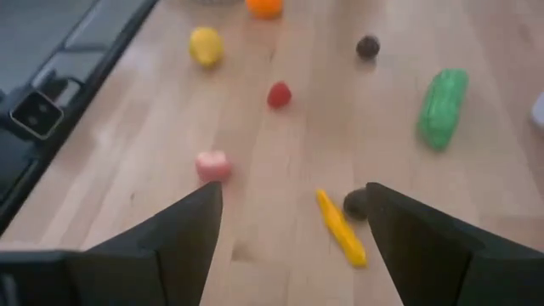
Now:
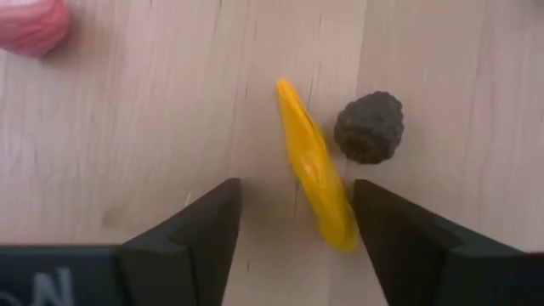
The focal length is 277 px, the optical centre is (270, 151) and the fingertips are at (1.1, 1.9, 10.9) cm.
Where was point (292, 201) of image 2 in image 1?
[328, 245]
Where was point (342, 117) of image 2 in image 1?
[347, 198]
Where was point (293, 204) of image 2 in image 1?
[328, 246]
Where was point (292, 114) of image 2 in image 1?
[325, 201]
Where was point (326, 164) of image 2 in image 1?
[344, 223]
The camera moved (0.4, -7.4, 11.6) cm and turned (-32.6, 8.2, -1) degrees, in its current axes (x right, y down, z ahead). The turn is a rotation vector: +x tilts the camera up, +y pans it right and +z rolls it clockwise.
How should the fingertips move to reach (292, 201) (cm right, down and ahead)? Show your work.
In image 1: (328, 245)
Lens distortion: small
Without the rotation = (328, 245) rotated by (32.6, -8.2, 1) degrees = (285, 83)
Shift in y = 83 - 201 = -118 px
Pixels from centre = 83 - 151 = -68 px
Depth = (focal length × move down - pixels from centre × move ahead) / shift = (277 × (-7.4) - (-68) × 11.6) / (-118) = (-2049.8 - (-788.8)) / (-118) = -1261 / (-118) = 10.7 cm
Right of the camera = (x - centre x) × depth / focal length = (292 - 270) × 10.7 / 277 = 0.8 cm
Down from the camera = (y - centre y) × depth / focal length = (201 - 151) × 10.7 / 277 = 1.9 cm
Offset = (right, down, depth) - fingertips = (0.8, 1.9, 10.7) - (1.1, 1.9, 10.9) = (-0.3, 0.0, -0.2) cm
Between the fingers? yes
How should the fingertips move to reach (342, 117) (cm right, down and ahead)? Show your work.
In image 1: (347, 198)
Lens distortion: small
Without the rotation = (347, 198) rotated by (32.6, -8.2, 1) degrees = (309, 35)
Shift in y = 35 - 117 = -82 px
Pixels from centre = 35 - 151 = -116 px
Depth = (focal length × move down - pixels from centre × move ahead) / shift = (277 × (-7.4) - (-116) × 11.6) / (-82) = (-2049.8 - (-1345.6)) / (-82) = -704.2 / (-82) = 8.6 cm
Right of the camera = (x - centre x) × depth / focal length = (342 - 270) × 8.6 / 277 = 2.2 cm
Down from the camera = (y - centre y) × depth / focal length = (117 - 151) × 8.6 / 277 = -1.1 cm
Offset = (right, down, depth) - fingertips = (2.2, -1.1, 8.6) - (1.1, 1.9, 10.9) = (1.1, -3.0, -2.3) cm
Between the fingers? no
